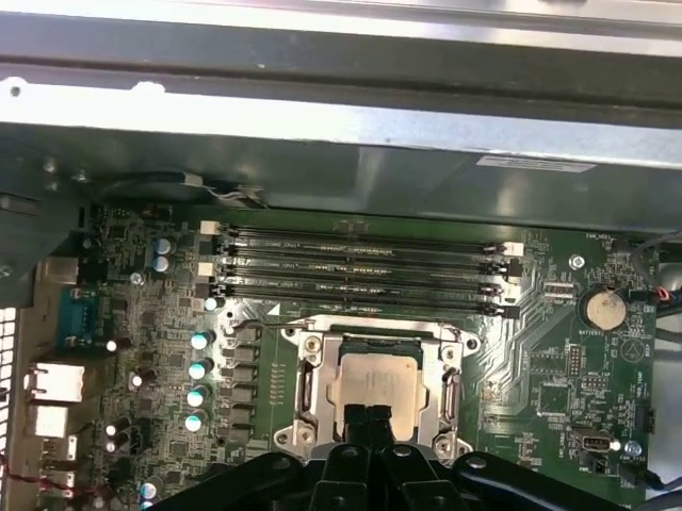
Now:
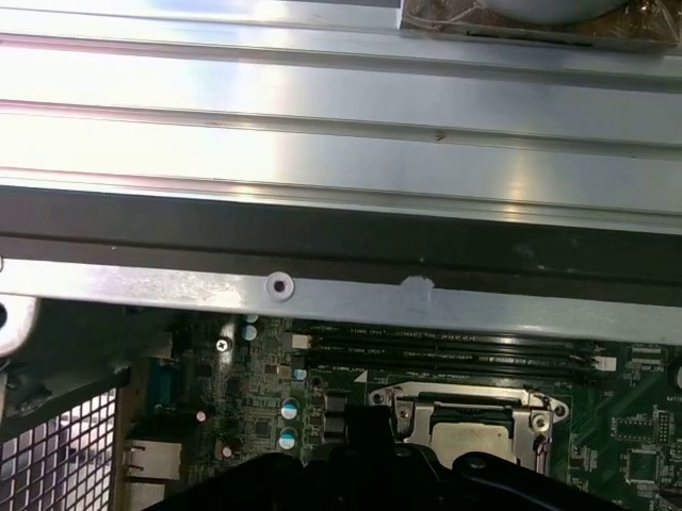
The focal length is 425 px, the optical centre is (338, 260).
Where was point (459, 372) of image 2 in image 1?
[371, 304]
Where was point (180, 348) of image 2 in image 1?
[91, 278]
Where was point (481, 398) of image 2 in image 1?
[391, 331]
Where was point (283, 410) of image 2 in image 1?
[193, 340]
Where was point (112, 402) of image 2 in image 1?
[11, 322]
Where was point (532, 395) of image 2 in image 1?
[443, 328]
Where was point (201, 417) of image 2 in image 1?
[112, 347]
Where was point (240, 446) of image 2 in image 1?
[154, 378]
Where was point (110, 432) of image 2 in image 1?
[8, 351]
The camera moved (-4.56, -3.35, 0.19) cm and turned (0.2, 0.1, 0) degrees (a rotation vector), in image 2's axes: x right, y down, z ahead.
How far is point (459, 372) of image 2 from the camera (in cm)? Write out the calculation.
Same point in image 1: (371, 304)
Lens distortion: small
With the camera's turn undone = (371, 304) rotated by (-0.2, -0.1, 0) degrees = (370, 305)
Shift in x = 370 - 459 = -89 px
Pixels from centre = 370 - 338 = 32 px
Depth = (focal length * move right - pixels from centre * move ahead) / shift = (425 * (-4.56) - 32 * 0.19) / (-89) = (-1938 - 6.08) / (-89) = -1944.08 / (-89) = 21.8 cm
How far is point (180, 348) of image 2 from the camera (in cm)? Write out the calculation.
Same point in image 1: (91, 278)
Lens distortion: small
With the camera's turn undone = (91, 278) rotated by (-0.2, -0.1, 0) degrees = (90, 280)
Shift in x = 90 - 180 = -90 px
Pixels from centre = 90 - 338 = -248 px
Depth = (focal length * move right - pixels from centre * move ahead) / shift = (425 * (-4.56) - (-248) * 0.19) / (-90) = (-1938 - (-47.12)) / (-90) = -1890.88 / (-90) = 21.0 cm
